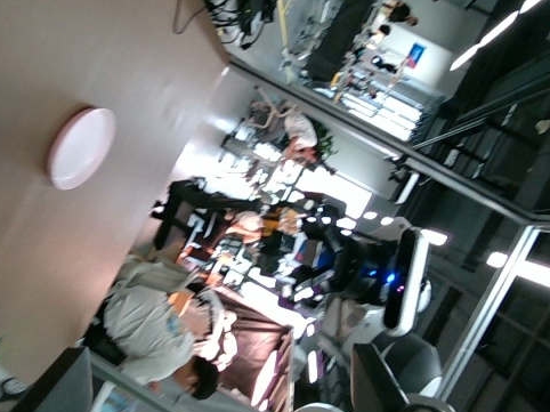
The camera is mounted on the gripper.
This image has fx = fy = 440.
Input: Tell me the distance between the spot at (169,79) and the spot at (104,33).
(A) 25.6 cm
(B) 38.6 cm
Output: (B)
Input: Tell me the distance between the spot at (386,397) and the spot at (128,115).
(A) 175.5 cm
(B) 102.4 cm
Output: (B)
Input: Tell me the distance between the spot at (73,218) and the spot at (38,285).
(A) 8.8 cm
(B) 12.8 cm
(C) 18.5 cm
(D) 6.1 cm
Output: (C)
